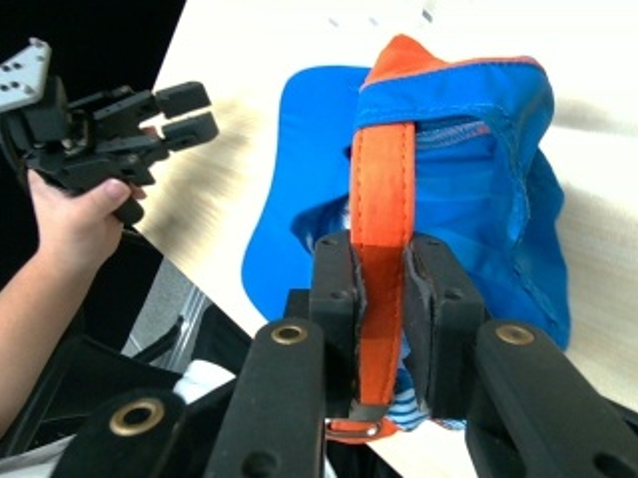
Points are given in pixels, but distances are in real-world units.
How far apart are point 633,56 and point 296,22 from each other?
26.8cm

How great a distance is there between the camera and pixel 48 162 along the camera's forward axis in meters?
0.32

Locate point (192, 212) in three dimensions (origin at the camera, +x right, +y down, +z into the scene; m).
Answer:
(-0.121, -0.026, 0.424)

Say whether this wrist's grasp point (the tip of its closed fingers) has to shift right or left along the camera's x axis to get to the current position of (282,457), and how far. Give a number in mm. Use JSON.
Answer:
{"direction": "left", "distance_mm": 18}

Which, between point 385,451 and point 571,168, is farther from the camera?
point 385,451

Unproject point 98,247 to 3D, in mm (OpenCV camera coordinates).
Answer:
(-191, 8, 385)

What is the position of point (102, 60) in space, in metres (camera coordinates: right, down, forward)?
(-0.517, -0.428, 1.059)

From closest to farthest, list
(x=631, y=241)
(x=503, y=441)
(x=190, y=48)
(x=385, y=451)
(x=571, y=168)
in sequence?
(x=503, y=441), (x=631, y=241), (x=571, y=168), (x=385, y=451), (x=190, y=48)

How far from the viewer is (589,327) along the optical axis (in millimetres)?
174

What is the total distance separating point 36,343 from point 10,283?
60 millimetres

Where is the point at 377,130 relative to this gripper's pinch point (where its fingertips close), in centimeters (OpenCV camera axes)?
(0.1, -3.5, 0.2)

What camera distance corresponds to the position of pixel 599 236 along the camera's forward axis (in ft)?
0.59

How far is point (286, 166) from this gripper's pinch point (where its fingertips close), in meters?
0.22

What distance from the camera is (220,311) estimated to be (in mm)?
503

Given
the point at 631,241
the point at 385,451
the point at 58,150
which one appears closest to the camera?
the point at 631,241

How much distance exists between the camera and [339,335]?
0.08m

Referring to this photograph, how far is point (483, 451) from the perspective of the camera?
0.07m

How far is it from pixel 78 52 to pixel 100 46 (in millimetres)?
50

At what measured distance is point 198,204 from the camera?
1.375 feet

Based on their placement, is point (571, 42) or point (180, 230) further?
point (180, 230)

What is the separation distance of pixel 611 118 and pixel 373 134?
13.8 cm

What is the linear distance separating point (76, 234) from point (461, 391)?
14.11 inches

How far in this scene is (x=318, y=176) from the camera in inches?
11.74

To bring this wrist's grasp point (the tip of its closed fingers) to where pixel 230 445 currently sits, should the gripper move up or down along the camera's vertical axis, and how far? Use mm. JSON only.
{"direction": "down", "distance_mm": 17}

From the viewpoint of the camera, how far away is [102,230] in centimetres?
37.2
